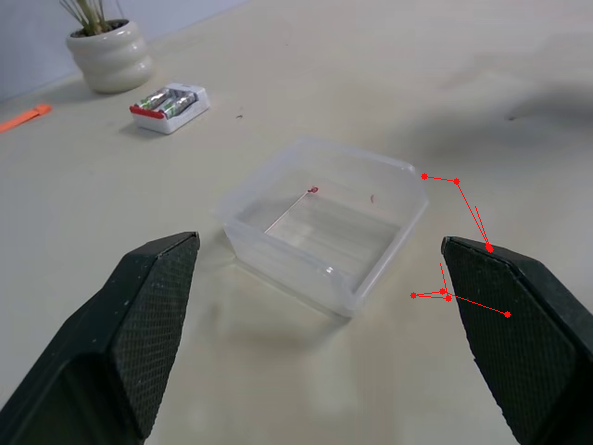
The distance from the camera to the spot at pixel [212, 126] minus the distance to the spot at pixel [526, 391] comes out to 330mm.
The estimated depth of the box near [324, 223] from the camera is 259mm.
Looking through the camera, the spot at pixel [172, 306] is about 82mm away.
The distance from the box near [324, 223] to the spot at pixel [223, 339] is 106mm.
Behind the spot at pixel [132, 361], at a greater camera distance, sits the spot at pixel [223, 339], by 136mm.
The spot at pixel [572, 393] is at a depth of 58mm.
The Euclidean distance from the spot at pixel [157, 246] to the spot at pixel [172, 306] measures 14mm.
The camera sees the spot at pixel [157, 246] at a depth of 84mm.
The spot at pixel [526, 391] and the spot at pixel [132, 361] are 72mm apart.
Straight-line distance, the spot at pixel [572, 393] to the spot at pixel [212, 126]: 390mm.
